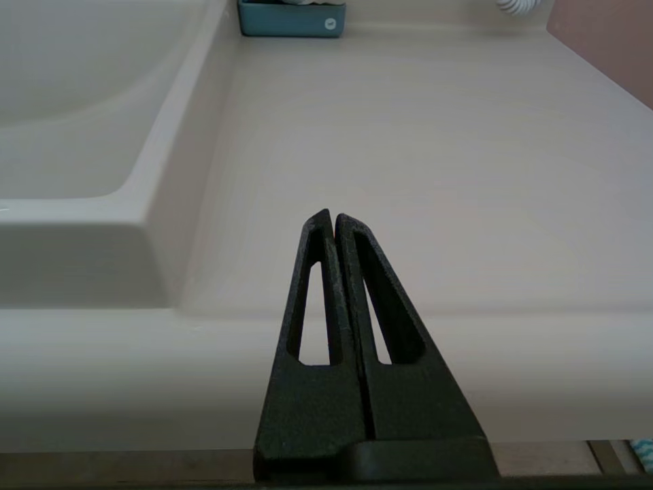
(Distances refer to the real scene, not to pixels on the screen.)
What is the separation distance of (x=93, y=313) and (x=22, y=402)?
51mm

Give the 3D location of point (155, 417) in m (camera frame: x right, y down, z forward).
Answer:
(-0.084, 0.084, 0.208)

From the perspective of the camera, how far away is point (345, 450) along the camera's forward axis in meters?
0.065

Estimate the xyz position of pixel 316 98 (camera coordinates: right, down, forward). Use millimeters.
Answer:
(-10, -137, 408)

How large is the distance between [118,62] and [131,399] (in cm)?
36.9

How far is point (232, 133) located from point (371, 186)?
126mm

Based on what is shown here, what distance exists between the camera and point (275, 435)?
0.069m

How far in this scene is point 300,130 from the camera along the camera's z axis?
36.5 centimetres

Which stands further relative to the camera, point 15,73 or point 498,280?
point 15,73

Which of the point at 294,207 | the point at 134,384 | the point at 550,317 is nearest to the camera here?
the point at 134,384

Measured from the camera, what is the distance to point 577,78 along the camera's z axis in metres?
0.465

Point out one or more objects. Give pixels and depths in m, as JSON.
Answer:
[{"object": "counter", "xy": [445, 169], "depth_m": 0.335}]

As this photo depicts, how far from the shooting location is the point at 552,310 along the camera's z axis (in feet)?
0.807

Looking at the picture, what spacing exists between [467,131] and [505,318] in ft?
0.659

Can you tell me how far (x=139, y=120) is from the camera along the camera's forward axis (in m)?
0.423

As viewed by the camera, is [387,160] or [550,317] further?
[387,160]

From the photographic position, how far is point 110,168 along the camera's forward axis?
380 millimetres

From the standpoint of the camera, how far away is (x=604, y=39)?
0.651 m
